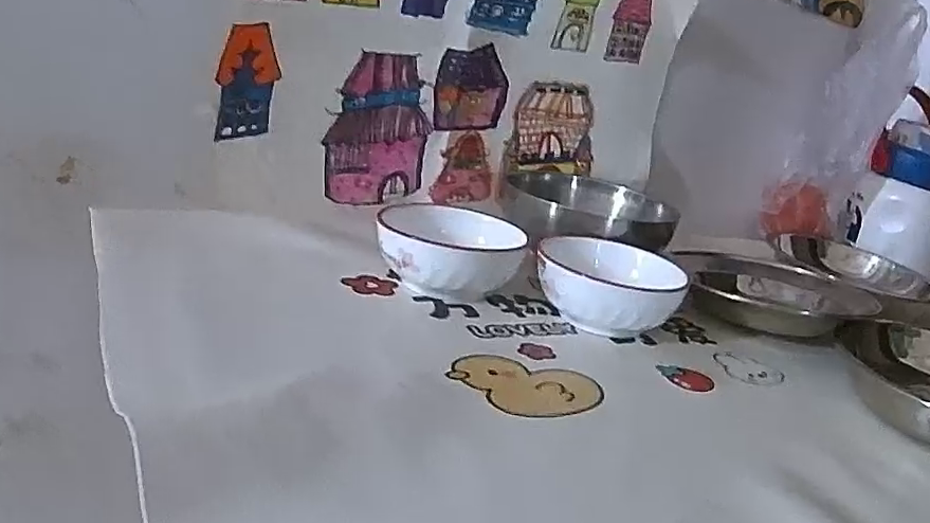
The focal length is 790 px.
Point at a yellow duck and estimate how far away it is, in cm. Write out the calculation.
Pixel: (529, 383)
Edges: (446, 374), (600, 404)
Apparent span = √((600 - 446)² + (404 - 374)²) = 157 px
Physical span ≈ 7.2 cm
Distance from the camera = focal length × physical span / apparent span = 790 × 7.2 / 157 = 36.2 cm
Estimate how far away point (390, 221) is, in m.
0.463
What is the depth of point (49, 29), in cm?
42.0
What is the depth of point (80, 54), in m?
0.437
